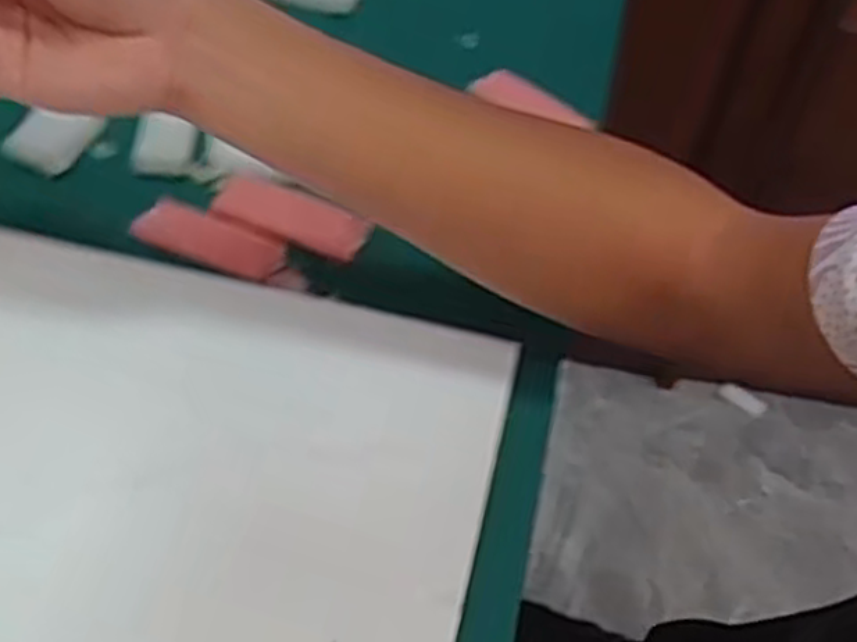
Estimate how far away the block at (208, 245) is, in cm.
53.4
